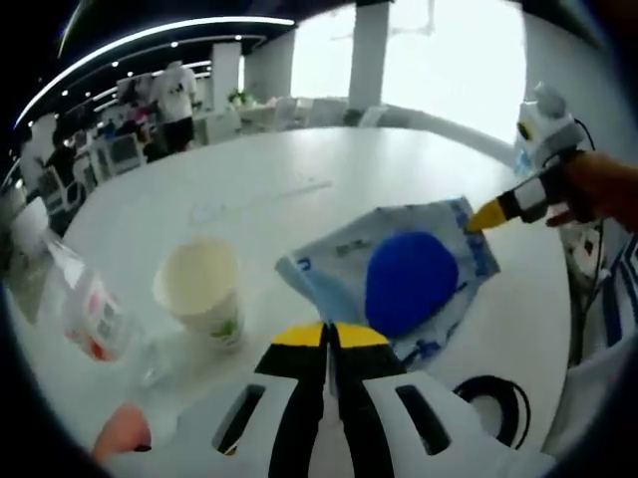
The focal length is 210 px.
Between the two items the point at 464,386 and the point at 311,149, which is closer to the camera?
the point at 464,386

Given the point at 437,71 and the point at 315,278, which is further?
the point at 437,71

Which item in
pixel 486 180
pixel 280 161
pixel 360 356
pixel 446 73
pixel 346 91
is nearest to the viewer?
pixel 360 356

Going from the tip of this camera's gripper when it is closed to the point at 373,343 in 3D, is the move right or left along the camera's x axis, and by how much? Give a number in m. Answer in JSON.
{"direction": "right", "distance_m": 0.023}

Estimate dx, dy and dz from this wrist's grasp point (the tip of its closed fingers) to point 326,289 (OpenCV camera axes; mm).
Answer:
(2, -14, 13)

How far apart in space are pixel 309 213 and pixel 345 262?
0.20m

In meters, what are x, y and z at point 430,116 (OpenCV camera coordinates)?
(1.167, -1.344, 1.944)

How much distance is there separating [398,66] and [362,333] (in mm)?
2945

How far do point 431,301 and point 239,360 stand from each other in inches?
6.76

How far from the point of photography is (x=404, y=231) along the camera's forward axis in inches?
6.89

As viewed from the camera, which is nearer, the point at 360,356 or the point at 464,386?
the point at 360,356

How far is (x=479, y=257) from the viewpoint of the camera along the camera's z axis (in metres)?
0.18

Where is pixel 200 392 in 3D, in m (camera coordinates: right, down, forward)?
(-0.107, 0.134, 0.115)

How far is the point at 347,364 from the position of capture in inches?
2.70

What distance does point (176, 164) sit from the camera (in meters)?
0.55

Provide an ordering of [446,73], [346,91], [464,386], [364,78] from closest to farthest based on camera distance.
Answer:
[464,386] → [446,73] → [364,78] → [346,91]

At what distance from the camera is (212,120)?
2.21 meters

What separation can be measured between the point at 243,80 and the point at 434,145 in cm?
570.2

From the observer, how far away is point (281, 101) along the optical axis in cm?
214.8

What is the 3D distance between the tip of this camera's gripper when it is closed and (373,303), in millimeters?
39

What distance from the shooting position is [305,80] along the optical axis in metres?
3.25

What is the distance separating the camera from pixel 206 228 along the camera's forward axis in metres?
0.29

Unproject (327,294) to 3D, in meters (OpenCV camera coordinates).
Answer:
(0.000, 0.040, 0.136)

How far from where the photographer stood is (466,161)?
0.86m

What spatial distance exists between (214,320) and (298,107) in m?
2.78

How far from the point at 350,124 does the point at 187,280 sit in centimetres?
260.4

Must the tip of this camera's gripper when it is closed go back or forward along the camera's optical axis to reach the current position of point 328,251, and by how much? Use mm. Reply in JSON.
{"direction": "forward", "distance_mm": 26}
